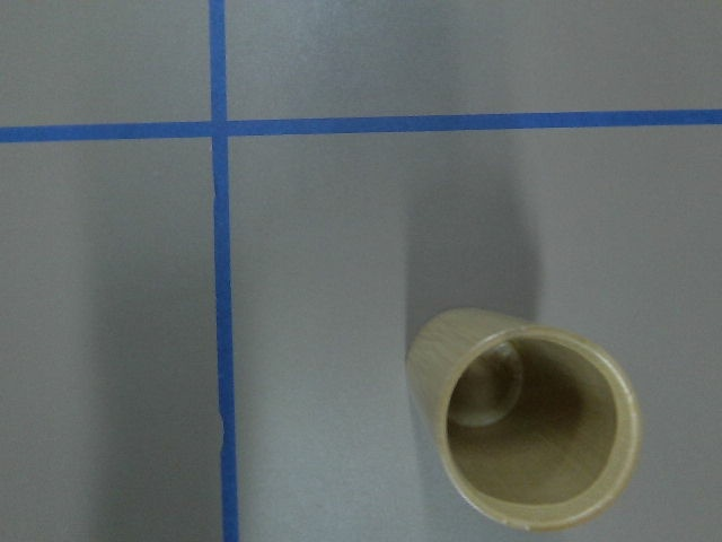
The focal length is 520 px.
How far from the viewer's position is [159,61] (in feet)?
1.106

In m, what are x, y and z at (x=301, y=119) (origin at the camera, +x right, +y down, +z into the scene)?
(-0.039, -0.097, 0.339)

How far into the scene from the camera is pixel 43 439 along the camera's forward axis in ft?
1.090

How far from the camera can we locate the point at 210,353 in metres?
0.335

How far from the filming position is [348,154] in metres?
0.339

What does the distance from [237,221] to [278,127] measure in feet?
0.219

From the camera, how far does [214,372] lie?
0.335 meters

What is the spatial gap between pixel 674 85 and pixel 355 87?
0.211 metres

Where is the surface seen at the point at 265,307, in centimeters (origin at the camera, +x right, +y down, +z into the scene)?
(-6.2, 2.5, 33.7)

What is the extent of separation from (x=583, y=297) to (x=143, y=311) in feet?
0.935

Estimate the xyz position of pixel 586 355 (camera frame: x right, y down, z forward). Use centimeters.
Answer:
(9.1, 3.5, 21.2)

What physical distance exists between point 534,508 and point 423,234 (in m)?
0.177

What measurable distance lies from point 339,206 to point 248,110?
8.5 centimetres

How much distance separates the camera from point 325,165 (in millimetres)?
339

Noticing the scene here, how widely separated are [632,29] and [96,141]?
0.359 meters

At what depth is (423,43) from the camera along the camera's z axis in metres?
0.341

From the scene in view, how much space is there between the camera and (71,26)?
33.6 centimetres

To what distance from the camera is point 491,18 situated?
0.343 meters
